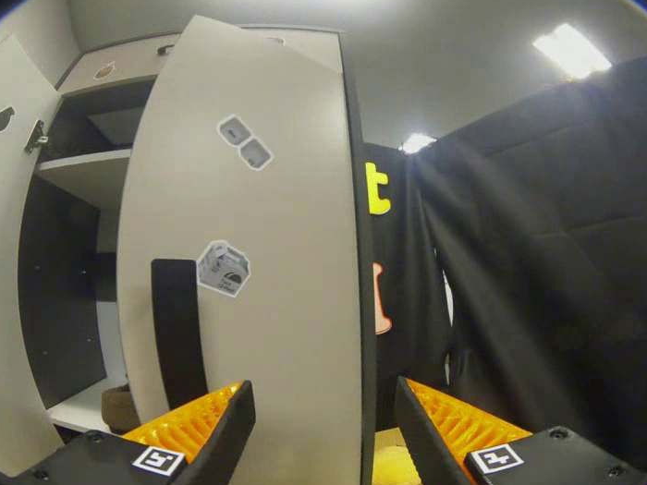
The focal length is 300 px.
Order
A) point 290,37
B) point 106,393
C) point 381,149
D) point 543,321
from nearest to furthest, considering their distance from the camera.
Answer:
point 106,393
point 290,37
point 543,321
point 381,149

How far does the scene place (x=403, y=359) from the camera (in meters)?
1.044

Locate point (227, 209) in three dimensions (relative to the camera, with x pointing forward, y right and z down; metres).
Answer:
(0.286, -0.097, -0.039)

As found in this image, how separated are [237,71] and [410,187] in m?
1.120

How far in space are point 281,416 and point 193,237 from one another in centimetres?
24.2

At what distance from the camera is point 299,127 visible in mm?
343

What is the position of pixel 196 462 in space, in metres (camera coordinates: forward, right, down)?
(0.063, -0.042, 0.080)

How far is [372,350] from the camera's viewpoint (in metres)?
0.335

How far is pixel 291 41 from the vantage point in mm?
377

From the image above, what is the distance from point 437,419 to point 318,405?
248 millimetres

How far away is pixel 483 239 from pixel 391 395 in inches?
29.98

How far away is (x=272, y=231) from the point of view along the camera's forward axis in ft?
1.003

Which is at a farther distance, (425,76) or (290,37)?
(425,76)

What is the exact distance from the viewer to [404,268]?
1179 mm

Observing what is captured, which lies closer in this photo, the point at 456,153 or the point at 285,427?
the point at 285,427

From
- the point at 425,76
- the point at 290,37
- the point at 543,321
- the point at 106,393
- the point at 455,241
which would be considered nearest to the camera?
the point at 106,393

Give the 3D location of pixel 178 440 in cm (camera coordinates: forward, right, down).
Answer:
(7.6, -5.4, 8.2)

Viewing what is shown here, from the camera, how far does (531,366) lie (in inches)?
27.27

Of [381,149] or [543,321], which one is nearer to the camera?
[543,321]

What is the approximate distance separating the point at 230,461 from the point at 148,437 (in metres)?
0.038

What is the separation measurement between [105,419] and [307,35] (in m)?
0.751

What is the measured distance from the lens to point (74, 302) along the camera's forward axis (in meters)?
0.419

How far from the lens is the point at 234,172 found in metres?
0.295
